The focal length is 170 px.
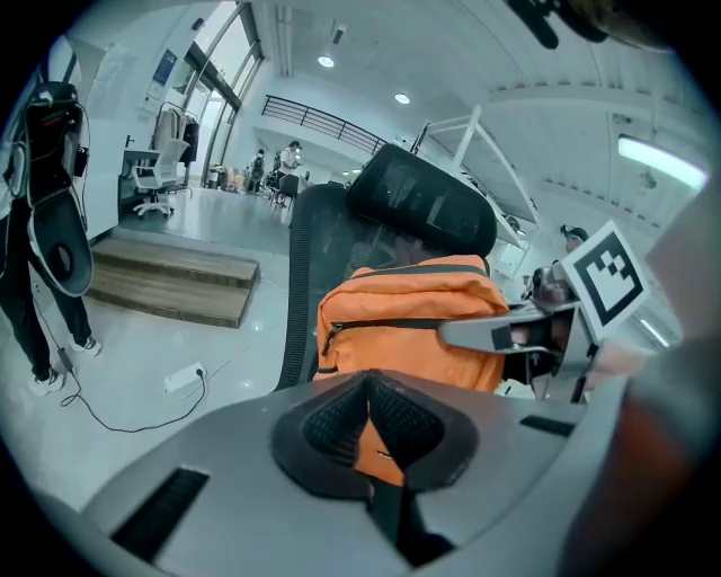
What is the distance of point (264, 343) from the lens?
97.1cm

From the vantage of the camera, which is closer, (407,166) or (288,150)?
(407,166)

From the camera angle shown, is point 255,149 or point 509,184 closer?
point 509,184

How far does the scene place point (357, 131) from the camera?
177.43 inches

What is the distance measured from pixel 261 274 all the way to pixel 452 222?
1.56 metres

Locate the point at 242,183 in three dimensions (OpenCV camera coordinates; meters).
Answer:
(-3.211, -2.767, 3.549)

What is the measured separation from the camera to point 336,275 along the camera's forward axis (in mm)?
342

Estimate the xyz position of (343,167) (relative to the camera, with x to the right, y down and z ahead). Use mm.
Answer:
(-722, -4193, 5218)

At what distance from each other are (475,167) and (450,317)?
200.5 cm

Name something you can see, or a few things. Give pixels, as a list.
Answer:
- wooden platform [169,280]

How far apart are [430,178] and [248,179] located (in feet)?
17.43

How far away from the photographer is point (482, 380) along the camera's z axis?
0.14m

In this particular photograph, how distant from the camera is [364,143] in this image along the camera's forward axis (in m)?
4.79

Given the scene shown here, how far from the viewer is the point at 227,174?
3.19 meters

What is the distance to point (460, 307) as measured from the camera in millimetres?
148

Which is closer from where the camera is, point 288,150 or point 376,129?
point 288,150

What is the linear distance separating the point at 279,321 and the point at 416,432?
4.228ft

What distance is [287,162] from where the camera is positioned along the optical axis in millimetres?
2917
